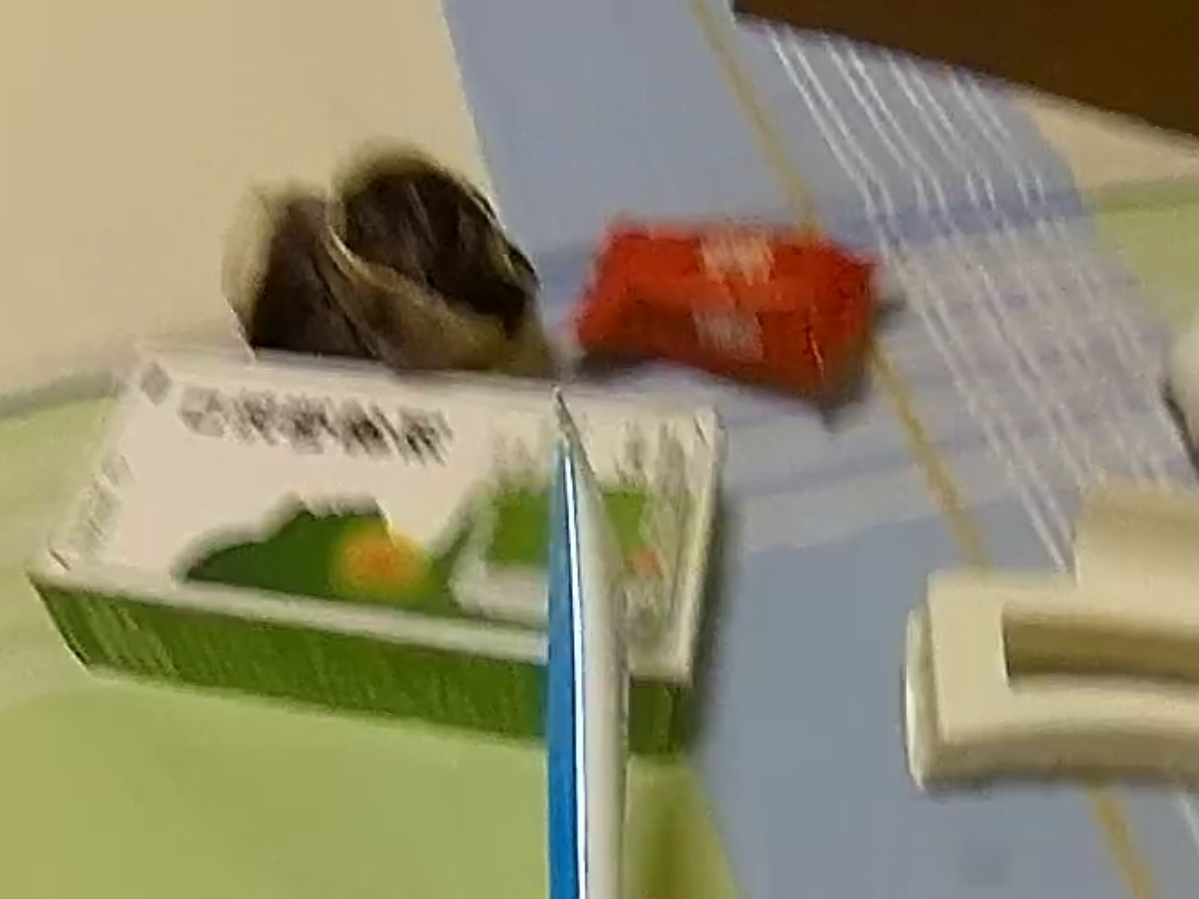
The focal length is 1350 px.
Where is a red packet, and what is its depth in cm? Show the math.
Pixel: (741, 302)
Edges: (594, 277), (869, 326)
Apparent size = √((869 - 594)² + (326 - 277)²) = 279 px
Physical size ≈ 5.9 cm
Depth = focal length × physical size / apparent size = 1350 × 5.9 / 279 = 28.5 cm
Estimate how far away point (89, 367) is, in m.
0.280
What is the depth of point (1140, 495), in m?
0.223
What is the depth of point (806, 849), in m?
0.231
